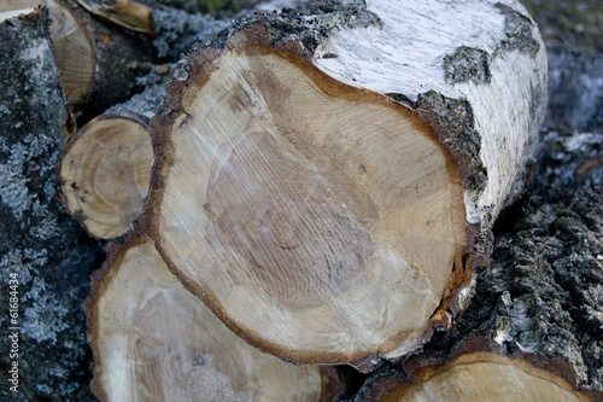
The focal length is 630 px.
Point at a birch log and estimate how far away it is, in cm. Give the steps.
Pixel: (176, 341)
Opposite edges: (89, 299), (331, 398)
Size in pixels = √((331 − 89)² + (398 − 299)²) = 261 px
True size ≈ 23.0 cm
Distance = focal length × true size ÷ size in pixels = 630 × 23.0 ÷ 261 = 55.5 cm
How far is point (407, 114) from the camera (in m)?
0.450
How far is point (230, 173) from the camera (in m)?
0.478
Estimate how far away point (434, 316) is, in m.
0.481
